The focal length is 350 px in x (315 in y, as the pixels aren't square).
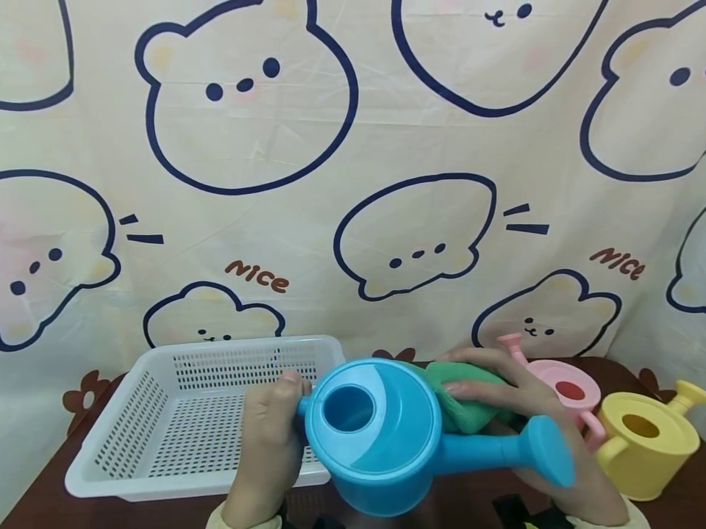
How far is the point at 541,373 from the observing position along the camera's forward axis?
54.1cm

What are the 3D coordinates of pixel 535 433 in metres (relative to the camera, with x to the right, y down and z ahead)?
(0.111, 0.114, 0.220)

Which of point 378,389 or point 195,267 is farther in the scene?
point 195,267

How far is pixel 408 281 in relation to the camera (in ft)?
2.020

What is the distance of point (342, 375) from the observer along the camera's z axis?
10.73 inches

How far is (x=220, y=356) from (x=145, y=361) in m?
0.118

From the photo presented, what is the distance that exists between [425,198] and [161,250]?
1.356 ft

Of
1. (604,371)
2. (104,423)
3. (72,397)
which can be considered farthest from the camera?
(604,371)

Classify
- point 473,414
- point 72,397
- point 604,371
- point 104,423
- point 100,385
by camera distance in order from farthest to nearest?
point 604,371 → point 100,385 → point 72,397 → point 104,423 → point 473,414

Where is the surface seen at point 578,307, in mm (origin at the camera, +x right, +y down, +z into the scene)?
(406, 86, 657)

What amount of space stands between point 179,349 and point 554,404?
56.4cm

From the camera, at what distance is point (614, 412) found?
0.473 m

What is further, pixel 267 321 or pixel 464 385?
pixel 267 321

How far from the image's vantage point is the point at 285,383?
0.274 metres

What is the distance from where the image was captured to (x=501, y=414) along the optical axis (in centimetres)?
29.1

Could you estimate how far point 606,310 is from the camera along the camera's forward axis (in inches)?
25.99

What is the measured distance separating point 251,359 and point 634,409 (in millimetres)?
566

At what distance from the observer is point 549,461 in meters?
0.210

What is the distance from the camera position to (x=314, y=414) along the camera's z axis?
9.92 inches

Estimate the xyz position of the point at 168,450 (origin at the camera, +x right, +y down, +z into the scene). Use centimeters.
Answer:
(-28.2, 31.4, 51.9)

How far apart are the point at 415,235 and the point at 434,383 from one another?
1.084 feet

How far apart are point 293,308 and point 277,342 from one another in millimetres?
73
